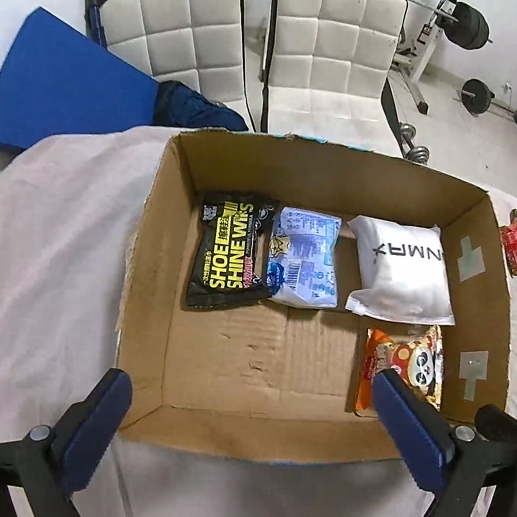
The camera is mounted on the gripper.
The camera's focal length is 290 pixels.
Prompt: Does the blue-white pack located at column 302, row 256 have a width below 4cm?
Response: no

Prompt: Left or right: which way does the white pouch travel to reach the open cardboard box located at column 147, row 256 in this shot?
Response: left

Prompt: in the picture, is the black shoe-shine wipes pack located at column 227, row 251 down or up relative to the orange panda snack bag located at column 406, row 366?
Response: up

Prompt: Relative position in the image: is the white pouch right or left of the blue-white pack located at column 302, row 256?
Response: right

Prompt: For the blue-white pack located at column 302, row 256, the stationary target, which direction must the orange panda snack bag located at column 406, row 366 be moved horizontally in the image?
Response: left

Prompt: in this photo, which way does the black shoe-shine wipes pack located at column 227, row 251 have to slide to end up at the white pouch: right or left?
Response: right

